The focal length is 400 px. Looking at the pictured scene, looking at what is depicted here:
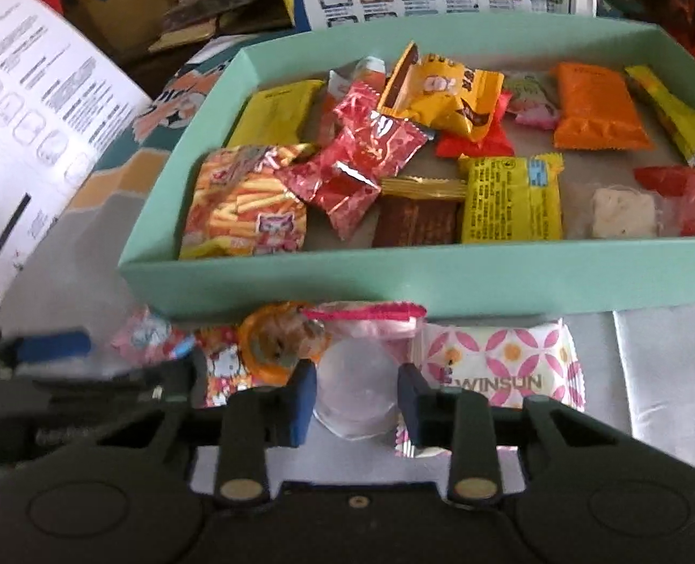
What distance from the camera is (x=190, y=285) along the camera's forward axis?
0.19 m

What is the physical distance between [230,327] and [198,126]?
15.3 cm

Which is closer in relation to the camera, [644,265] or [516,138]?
[644,265]

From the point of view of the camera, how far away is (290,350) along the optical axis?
188mm

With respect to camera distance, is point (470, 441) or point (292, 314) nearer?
point (470, 441)

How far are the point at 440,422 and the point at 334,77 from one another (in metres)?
0.31

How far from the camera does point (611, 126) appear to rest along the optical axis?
0.679 ft

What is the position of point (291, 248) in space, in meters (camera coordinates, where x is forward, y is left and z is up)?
(0.208, 0.029, 0.018)

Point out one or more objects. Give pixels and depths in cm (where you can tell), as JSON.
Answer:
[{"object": "clear jelly cup", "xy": [355, 395]}, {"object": "mint-green box", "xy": [396, 277], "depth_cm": 16.3}, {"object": "white-pink WINSUN packet", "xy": [503, 363], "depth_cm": 16.4}, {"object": "orange round candy", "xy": [283, 341], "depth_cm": 18.9}]

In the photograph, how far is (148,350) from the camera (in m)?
0.21

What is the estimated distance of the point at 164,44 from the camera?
1.719 feet

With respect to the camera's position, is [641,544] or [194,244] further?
[194,244]

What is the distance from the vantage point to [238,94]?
1.010 feet

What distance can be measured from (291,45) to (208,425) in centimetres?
32.9

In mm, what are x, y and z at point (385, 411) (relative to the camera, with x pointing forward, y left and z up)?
(140, -14, -47)

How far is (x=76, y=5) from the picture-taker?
506 millimetres

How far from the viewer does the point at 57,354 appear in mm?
211

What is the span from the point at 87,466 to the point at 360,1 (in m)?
0.42
